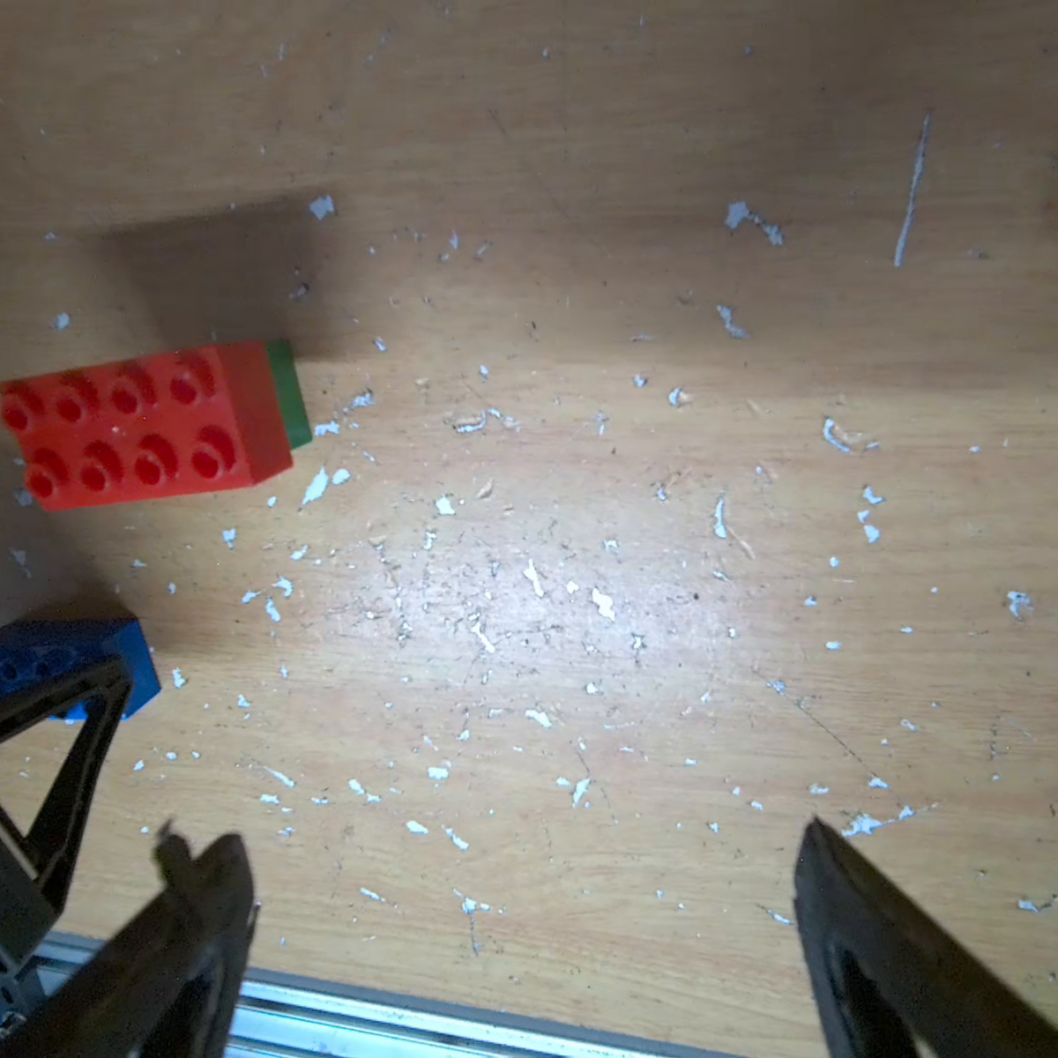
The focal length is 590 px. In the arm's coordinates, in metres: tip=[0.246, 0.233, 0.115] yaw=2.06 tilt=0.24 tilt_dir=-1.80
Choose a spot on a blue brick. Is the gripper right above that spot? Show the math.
Blue brick: at (56, 655)
Going straight down, the gripper lands at: (571, 584)
Error right in the image ~ -0.189 m
Error up in the image ~ -0.033 m
Image right, in the arm's axes = (cos(yaw), sin(yaw)) = (cos(2.06), sin(2.06)) = (-0.470, 0.883)
Image up, in the arm's axes = (-sin(yaw), cos(yaw)) = (-0.883, -0.470)
Move = error right * image right + error up * image up = -0.189 * (-0.470, 0.883) + (-0.033) * (-0.883, -0.470) = (0.118, -0.151) m
New position = tip + move = (0.246, 0.233) + (0.118, -0.151) = (0.364, 0.082) m
Distance to move = sqrt(0.118**2 + (-0.151)**2) = 0.192 m
Lined up (within 0.02 m)? 0.192 >= 0.02, so no
